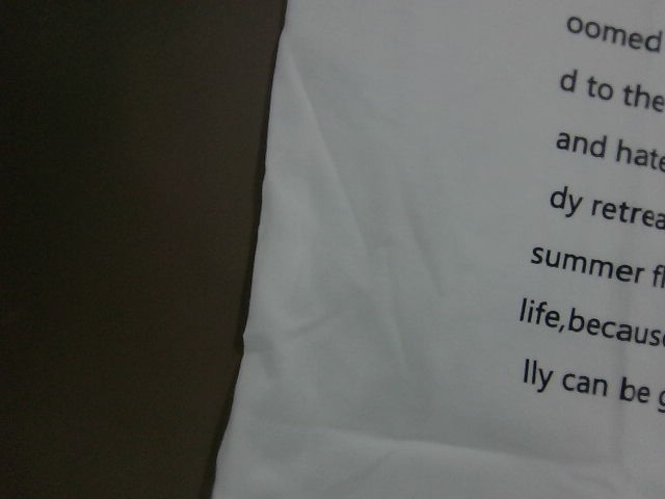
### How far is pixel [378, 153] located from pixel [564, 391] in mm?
118 millimetres

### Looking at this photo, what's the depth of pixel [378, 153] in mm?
182 millimetres

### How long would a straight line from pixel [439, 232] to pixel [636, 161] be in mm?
86 millimetres

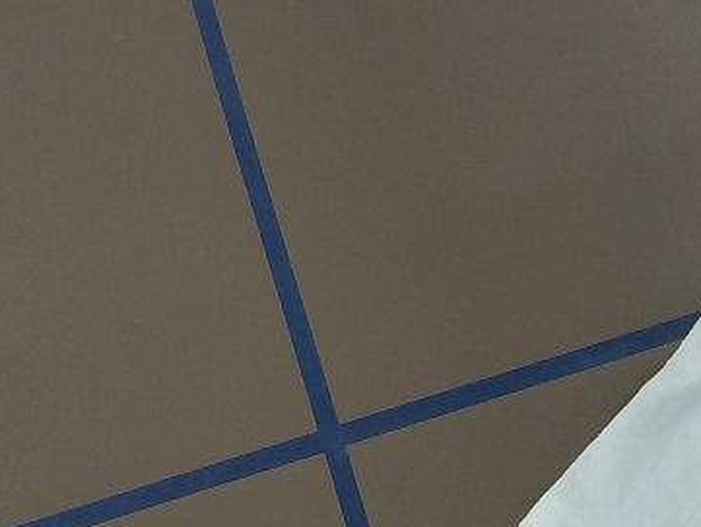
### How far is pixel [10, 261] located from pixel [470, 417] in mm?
228 millimetres

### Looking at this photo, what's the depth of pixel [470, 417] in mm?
398 millimetres

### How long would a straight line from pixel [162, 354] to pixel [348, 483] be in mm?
104 millimetres

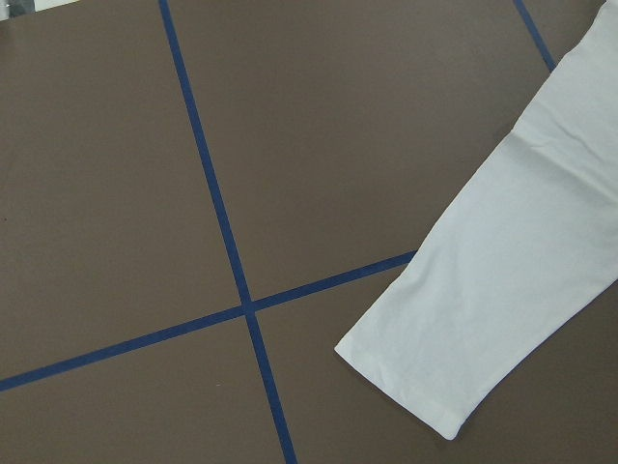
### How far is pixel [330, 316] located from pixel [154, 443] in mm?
195 millimetres

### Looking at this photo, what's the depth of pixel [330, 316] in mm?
434 millimetres

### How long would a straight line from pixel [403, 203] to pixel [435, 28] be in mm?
218 millimetres

